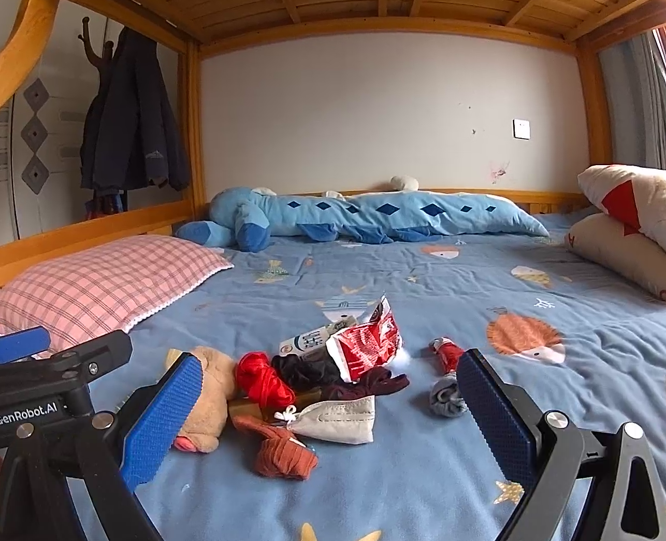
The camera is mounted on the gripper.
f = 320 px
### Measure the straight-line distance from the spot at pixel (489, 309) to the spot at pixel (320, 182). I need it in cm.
About 100.2 cm.

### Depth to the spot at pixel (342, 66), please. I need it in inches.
About 48.1 in.

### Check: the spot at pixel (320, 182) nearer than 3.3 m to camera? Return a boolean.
True

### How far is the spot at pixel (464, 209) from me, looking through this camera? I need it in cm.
About 114.5 cm.

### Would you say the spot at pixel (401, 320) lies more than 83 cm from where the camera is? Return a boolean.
False

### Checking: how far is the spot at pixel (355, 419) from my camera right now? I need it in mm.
About 277 mm.

